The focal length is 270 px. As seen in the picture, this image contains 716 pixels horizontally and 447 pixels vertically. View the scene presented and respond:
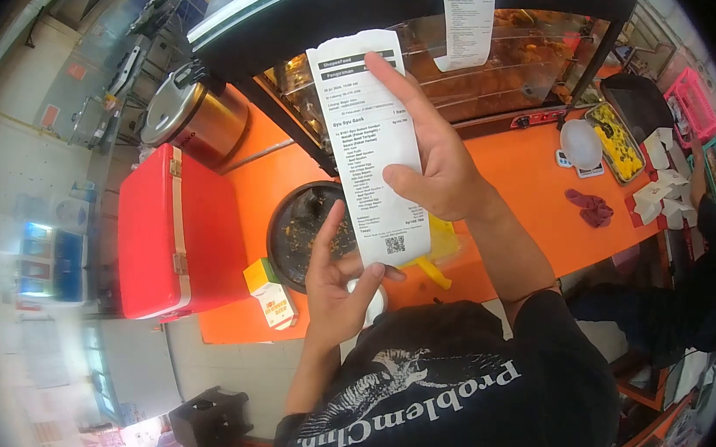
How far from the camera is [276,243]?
0.84 meters

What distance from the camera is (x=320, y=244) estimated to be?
0.29 metres

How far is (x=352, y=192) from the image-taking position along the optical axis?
0.853 ft

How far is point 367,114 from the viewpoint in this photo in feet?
0.74

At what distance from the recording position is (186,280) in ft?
1.84

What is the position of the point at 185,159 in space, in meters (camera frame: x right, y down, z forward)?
(-0.597, -0.239, 0.777)

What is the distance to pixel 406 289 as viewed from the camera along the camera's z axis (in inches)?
29.61

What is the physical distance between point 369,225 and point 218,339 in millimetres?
927

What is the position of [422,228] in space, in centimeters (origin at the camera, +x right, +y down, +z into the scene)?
(6.9, 0.5, 28.0)

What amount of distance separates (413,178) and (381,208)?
0.06m

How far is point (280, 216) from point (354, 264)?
23.73 inches

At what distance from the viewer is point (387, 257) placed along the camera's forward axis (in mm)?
298

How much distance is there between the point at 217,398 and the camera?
1.51m

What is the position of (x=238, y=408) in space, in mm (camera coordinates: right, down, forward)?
(-887, 1380, 1506)

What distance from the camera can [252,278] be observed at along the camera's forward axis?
0.82m

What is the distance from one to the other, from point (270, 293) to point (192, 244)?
1.007 ft
